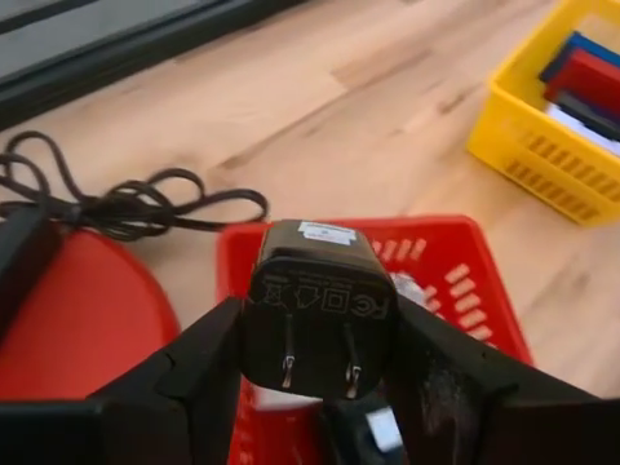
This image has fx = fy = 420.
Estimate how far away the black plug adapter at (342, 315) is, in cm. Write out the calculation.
True span ≈ 3.2 cm
Edge pixels: (248, 296), (395, 326)
Span in the image = sqrt((395 - 248)^2 + (326 - 296)^2) = 150 px
Distance from the camera = focal length * true span / span in the image = 420 * 3.2 / 150 = 9.0 cm
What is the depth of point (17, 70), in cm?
25.1
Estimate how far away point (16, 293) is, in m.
0.166
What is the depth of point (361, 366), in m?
0.090
